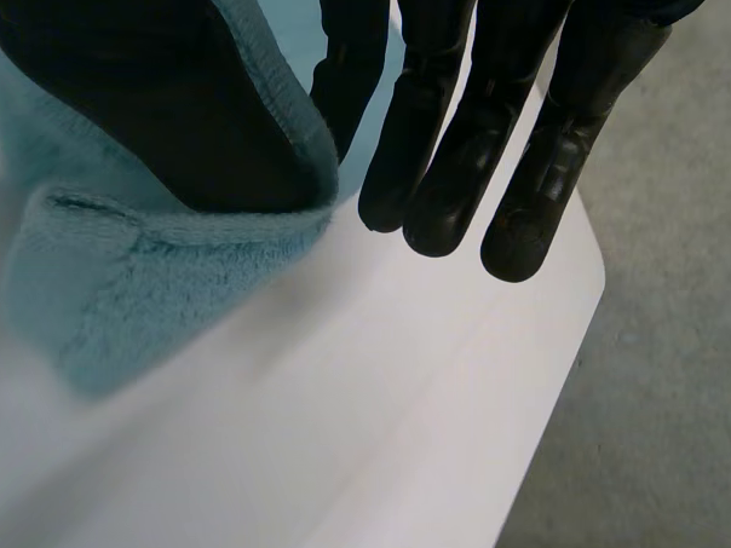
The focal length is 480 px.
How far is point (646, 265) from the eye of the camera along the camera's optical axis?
64.0 cm

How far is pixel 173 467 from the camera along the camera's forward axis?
18.4 cm

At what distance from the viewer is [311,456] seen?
0.761 ft

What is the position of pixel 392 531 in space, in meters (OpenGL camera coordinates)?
(0.015, -0.143, -0.265)

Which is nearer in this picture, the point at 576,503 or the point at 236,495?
the point at 236,495

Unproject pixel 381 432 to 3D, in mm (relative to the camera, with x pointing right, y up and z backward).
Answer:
(9, -89, -269)

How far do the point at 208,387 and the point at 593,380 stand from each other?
713mm

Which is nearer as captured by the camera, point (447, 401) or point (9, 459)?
point (9, 459)

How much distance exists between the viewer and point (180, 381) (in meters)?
0.19

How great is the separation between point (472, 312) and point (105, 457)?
266 millimetres

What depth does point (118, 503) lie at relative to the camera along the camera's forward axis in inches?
6.64

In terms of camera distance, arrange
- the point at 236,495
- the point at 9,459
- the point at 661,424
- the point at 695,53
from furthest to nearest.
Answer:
the point at 661,424
the point at 695,53
the point at 236,495
the point at 9,459

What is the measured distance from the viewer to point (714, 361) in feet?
2.10

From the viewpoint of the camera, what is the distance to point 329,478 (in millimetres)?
238

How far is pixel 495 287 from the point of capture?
402 millimetres

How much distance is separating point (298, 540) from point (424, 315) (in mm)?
152

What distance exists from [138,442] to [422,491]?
0.18 meters

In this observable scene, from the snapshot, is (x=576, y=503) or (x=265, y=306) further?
(x=576, y=503)

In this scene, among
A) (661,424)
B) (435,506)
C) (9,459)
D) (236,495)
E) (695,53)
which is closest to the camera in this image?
(9,459)

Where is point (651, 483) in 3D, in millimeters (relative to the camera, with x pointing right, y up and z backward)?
(464, -339, -771)

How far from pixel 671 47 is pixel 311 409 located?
57.2 centimetres

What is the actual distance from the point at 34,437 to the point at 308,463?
0.382ft

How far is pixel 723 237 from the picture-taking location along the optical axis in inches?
22.73
